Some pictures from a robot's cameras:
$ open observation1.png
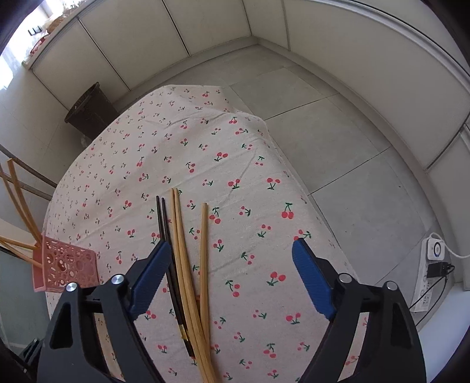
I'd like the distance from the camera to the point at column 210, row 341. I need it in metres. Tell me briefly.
0.139m, roughly.
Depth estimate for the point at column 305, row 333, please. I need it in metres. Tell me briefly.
Approximately 0.122m.
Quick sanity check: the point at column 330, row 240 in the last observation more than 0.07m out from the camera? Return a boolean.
True
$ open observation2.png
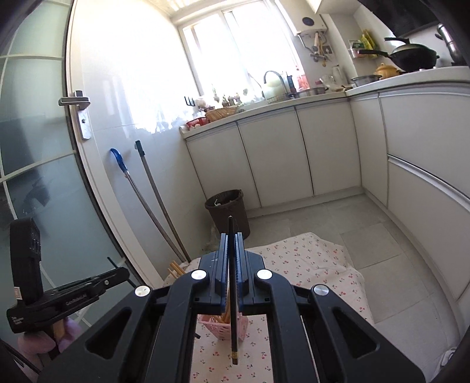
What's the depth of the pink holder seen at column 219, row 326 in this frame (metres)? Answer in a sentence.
I'd estimate 0.298m.
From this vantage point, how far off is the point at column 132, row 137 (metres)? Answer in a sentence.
It's roughly 0.755m from the lens.
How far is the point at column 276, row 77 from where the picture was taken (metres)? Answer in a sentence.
The depth is 1.289m.
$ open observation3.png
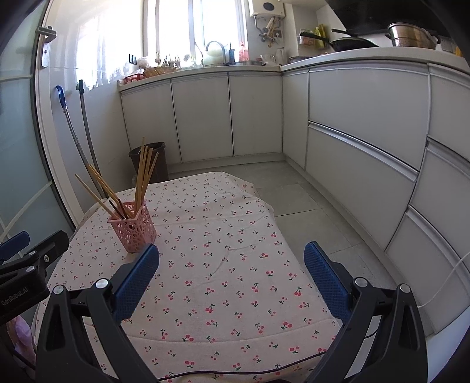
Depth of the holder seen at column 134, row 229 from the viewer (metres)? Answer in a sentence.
It's 0.336m away.
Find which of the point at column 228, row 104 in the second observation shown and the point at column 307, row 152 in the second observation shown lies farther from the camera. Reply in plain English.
The point at column 228, row 104 in the second observation shown, I'd say.
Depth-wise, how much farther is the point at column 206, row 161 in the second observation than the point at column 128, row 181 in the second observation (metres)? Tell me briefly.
Roughly 0.598m.
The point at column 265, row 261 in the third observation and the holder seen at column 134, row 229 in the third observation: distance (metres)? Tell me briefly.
Close to 0.279m.
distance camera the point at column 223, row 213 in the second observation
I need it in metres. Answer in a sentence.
It's roughly 1.097m from the lens.
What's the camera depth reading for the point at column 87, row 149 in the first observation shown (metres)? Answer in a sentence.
Its depth is about 0.334m.
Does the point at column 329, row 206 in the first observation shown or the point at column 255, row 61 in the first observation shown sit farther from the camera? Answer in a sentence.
The point at column 255, row 61 in the first observation shown sits farther back.
